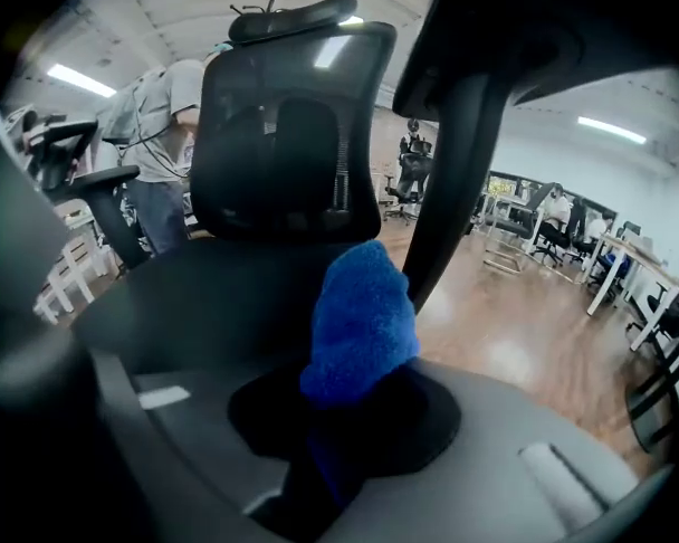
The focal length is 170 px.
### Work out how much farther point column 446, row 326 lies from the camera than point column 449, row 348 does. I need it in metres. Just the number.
0.121

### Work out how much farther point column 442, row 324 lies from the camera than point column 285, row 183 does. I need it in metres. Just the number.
0.534

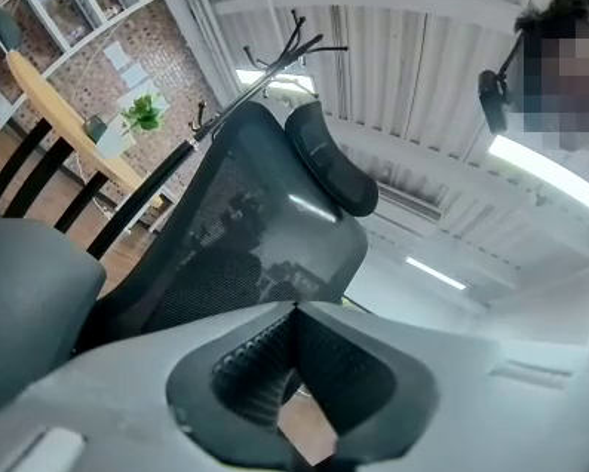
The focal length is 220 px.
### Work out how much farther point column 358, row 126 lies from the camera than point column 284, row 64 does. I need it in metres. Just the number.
1.820

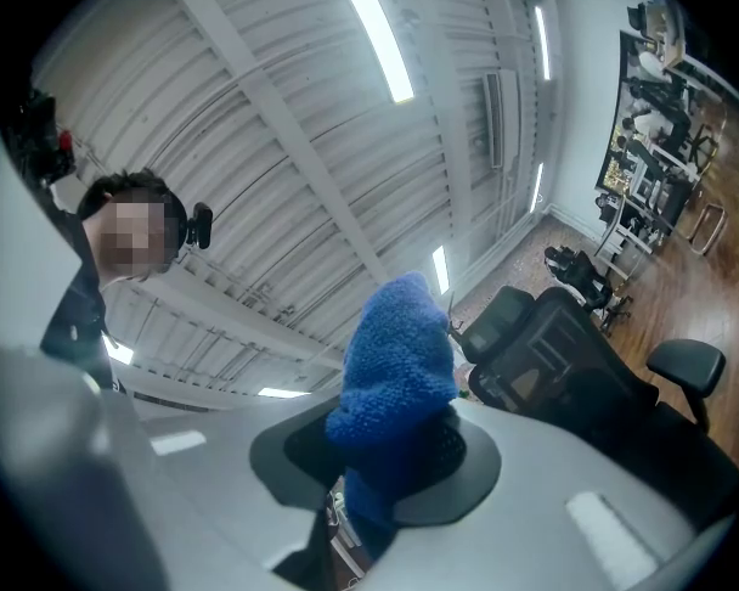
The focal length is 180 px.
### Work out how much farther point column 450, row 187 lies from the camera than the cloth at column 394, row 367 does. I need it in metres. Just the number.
2.133

